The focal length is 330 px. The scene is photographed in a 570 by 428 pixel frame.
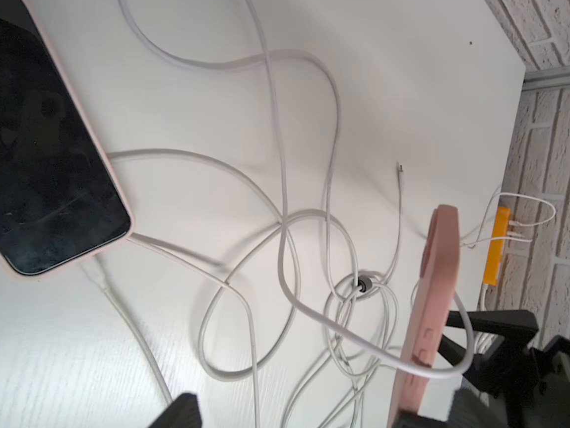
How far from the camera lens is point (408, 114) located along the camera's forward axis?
1.439ft

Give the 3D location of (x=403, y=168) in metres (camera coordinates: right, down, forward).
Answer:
(0.165, -0.059, 0.443)

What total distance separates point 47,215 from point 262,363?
0.23 m

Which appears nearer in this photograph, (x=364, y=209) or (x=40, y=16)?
(x=40, y=16)

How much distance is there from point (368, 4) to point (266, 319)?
0.35 m

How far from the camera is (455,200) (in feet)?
1.77

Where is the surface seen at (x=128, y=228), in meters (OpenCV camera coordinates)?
(-0.110, 0.009, 0.258)

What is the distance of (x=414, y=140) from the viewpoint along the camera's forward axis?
1.490ft

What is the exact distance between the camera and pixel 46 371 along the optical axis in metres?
0.25

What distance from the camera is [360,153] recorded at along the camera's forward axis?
396 mm

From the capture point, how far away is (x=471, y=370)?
241 mm

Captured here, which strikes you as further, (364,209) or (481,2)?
(481,2)

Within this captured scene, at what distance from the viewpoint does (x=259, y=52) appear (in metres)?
0.31

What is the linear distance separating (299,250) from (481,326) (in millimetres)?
190

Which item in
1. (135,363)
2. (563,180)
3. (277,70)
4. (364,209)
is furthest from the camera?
(563,180)

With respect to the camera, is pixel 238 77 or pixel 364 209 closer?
pixel 238 77

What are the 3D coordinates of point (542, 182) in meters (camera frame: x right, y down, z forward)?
(0.536, -0.060, 0.623)

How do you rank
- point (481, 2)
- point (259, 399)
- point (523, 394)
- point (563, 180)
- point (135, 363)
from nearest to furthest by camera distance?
point (523, 394) < point (135, 363) < point (259, 399) < point (481, 2) < point (563, 180)

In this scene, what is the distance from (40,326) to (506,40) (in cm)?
77.3

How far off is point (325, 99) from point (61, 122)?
232 millimetres

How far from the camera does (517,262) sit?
644 mm

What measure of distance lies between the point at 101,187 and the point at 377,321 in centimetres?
36.5

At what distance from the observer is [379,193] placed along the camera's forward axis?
0.42m
